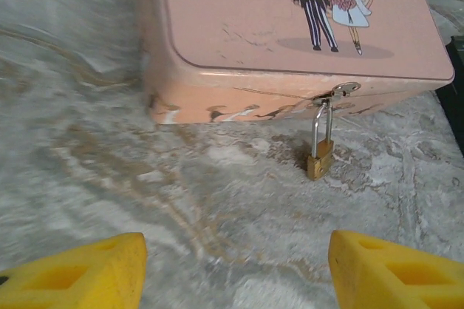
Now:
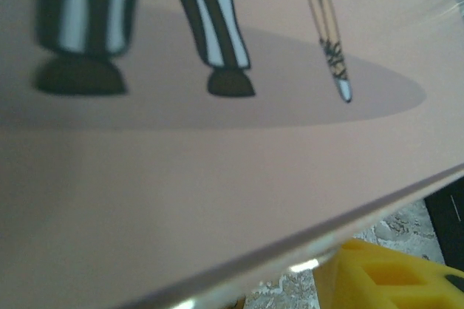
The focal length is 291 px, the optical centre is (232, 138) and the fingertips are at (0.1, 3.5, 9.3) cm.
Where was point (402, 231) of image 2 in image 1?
[434, 158]
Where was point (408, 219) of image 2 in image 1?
[441, 153]
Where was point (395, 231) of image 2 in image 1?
[428, 156]
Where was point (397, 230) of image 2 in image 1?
[430, 156]
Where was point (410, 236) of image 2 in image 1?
[442, 162]
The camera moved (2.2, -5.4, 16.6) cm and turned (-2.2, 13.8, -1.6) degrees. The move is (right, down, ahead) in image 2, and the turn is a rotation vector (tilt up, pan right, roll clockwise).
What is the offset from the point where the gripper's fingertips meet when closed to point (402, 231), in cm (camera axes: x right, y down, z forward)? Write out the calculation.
Same point in image 1: (434, 158)
Lens distortion: small
Without the rotation = (434, 158) rotated by (2.2, -13.8, 1.6) degrees = (343, 149)
Shift in y = 149 - 231 = -82 px
Pixels from centre = 149 - 138 = 11 px
Depth = (focal length * move down - pixels from centre * move ahead) / shift = (291 * (-5.4) - 11 * 16.6) / (-82) = (-1571.4 - 182.6) / (-82) = -1754 / (-82) = 21.4 cm
Right of the camera: about 12.7 cm
Down from the camera: about 6.9 cm
From the fingertips = (right, down, depth) - fingertips = (12.7, 6.9, 21.4) - (0.1, 3.5, 9.3) = (12.6, 3.4, 12.1) cm
Would the fingertips close on that exact spot? no
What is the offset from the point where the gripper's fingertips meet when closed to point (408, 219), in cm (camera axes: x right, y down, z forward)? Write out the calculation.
Same point in image 1: (441, 153)
Lens distortion: small
Without the rotation = (441, 153) rotated by (2.2, -13.8, 1.6) degrees = (348, 145)
Shift in y = 145 - 219 = -74 px
Pixels from centre = 145 - 138 = 7 px
Depth = (focal length * move down - pixels from centre * move ahead) / shift = (291 * (-5.4) - 7 * 16.6) / (-74) = (-1571.4 - 116.2) / (-74) = -1687.6 / (-74) = 22.8 cm
Right of the camera: about 14.0 cm
Down from the camera: about 6.4 cm
From the fingertips = (right, down, depth) - fingertips = (14.0, 6.4, 22.8) - (0.1, 3.5, 9.3) = (13.9, 2.9, 13.5) cm
Would the fingertips close on that exact spot? no
